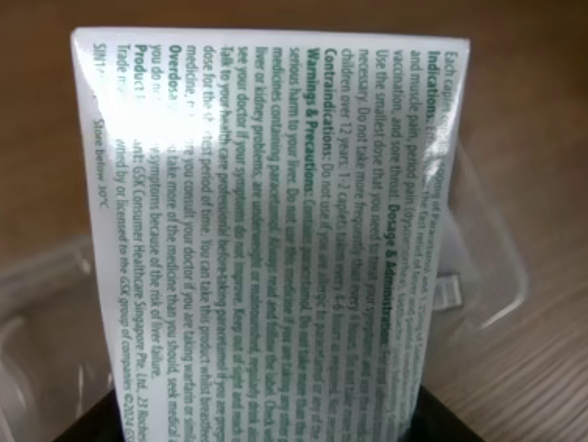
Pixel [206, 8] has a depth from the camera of 40.5 cm.
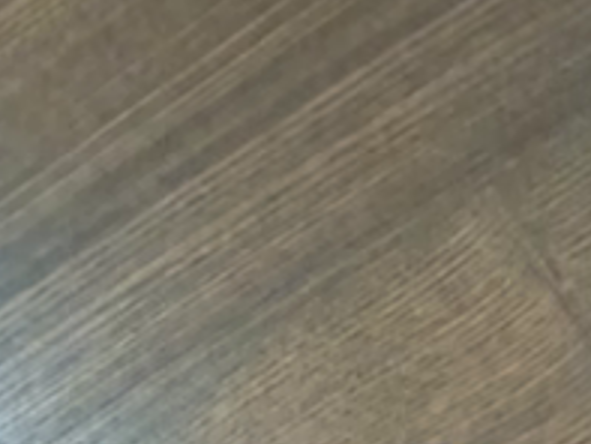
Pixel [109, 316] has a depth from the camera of 26.5 cm.
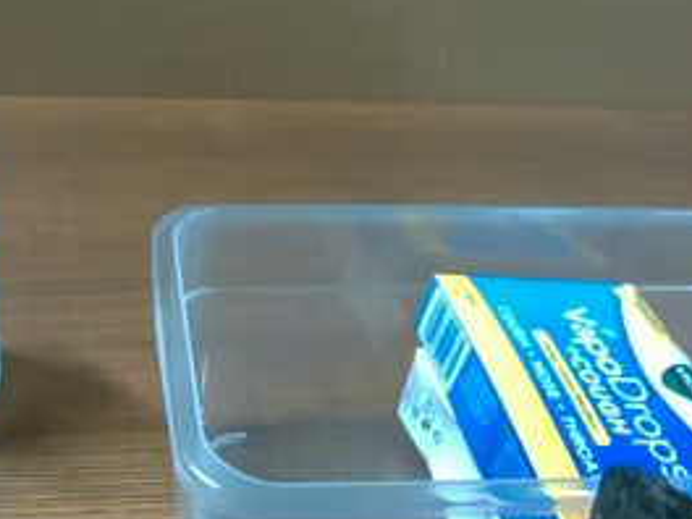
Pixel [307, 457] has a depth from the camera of 34.3 cm.
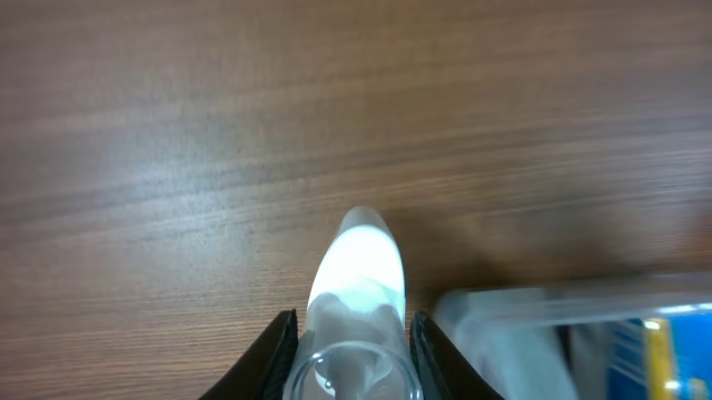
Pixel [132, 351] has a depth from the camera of 26.1 cm.
